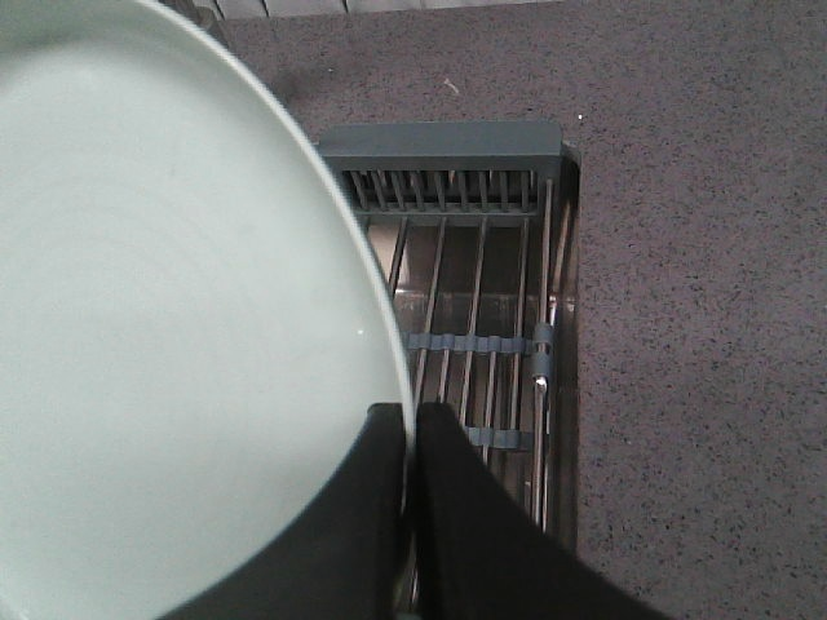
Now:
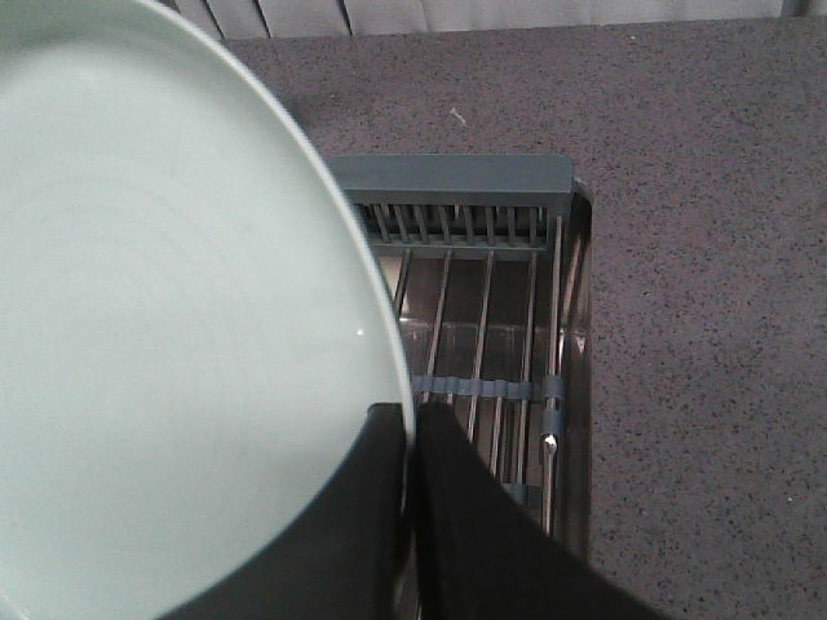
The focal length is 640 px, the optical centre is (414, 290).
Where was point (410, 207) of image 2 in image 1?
[406, 174]
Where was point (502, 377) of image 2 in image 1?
[495, 333]
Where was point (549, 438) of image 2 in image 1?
[540, 379]
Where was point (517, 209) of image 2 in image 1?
[509, 175]
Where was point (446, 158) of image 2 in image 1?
[440, 125]
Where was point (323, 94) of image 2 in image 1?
[321, 69]
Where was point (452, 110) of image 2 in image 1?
[446, 81]
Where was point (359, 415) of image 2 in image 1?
moved
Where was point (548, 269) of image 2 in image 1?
[539, 232]
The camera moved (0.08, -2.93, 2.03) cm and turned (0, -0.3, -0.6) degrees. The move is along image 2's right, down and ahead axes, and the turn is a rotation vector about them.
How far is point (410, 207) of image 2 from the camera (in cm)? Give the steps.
Match in image 1: (406, 174)
Lens distortion: small
Without the rotation = (406, 174) rotated by (0, 0.3, 0.6) degrees = (411, 174)
Parallax in y = 174 − 207 = -33 px
Pixels from centre = 174 − 290 = -116 px
Depth = (focal length × move down − pixels from centre × move ahead) / parallax = (640 × (-2.93) − (-116) × 2.03) / (-33) = (-1875.2 − (-235.48)) / (-33) = -1639.72 / (-33) = 49.7 cm
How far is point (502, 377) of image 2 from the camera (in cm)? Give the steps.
Match in image 1: (495, 333)
Lens distortion: small
Without the rotation = (495, 333) rotated by (0, 0.3, 0.6) degrees = (498, 334)
Parallax in y = 334 − 377 = -43 px
Pixels from centre = 334 − 290 = 44 px
Depth = (focal length × move down − pixels from centre × move ahead) / parallax = (640 × (-2.93) − 44 × 2.03) / (-43) = (-1875.2 − 89.32) / (-43) = -1964.52 / (-43) = 45.7 cm
